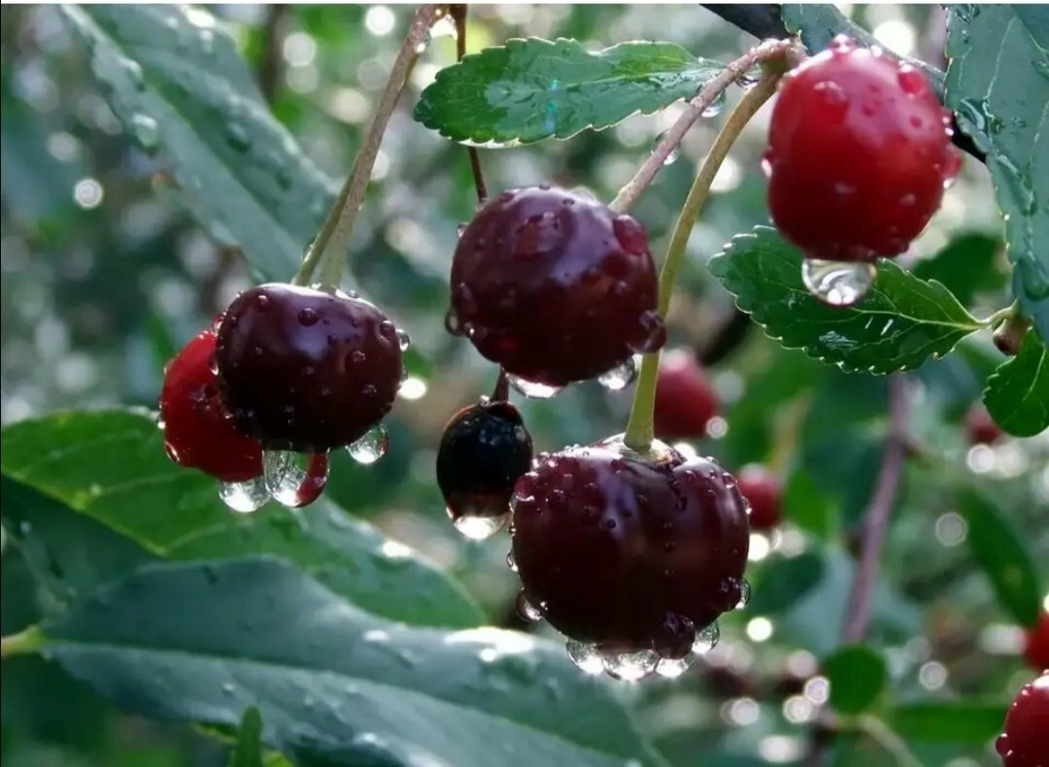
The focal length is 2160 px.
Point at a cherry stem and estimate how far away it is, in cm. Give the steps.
Location: (679, 243)
Edges: (626, 441), (763, 44)
Span in the image = √((763 - 626)² + (441 - 44)²) = 420 px
Actual span ≈ 3.3 cm
Depth = focal length × actual span / span in the image = 2160 × 3.3 / 420 = 17.0 cm
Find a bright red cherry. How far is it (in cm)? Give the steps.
Location: (856, 155)
Edges: (848, 260), (866, 49)
Span in the image = √((866 - 848)² + (260 - 49)²) = 212 px
Actual span ≈ 1.5 cm
Depth = focal length × actual span / span in the image = 2160 × 1.5 / 212 = 15.3 cm
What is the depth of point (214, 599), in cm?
24.7
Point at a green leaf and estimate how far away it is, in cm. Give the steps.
Location: (556, 88)
Edges: (416, 107), (722, 67)
Span in the image = √((722 - 416)² + (107 - 67)²) = 309 px
Actual span ≈ 2.7 cm
Depth = focal length × actual span / span in the image = 2160 × 2.7 / 309 = 18.9 cm
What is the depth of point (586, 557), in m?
0.177
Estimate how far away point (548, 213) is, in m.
0.162
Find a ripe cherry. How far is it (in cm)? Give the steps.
Location: (629, 553)
Edges: (531, 471), (716, 626)
Span in the image = √((716 - 531)² + (626 - 471)²) = 241 px
Actual span ≈ 2.0 cm
Depth = focal length × actual span / span in the image = 2160 × 2.0 / 241 = 17.9 cm
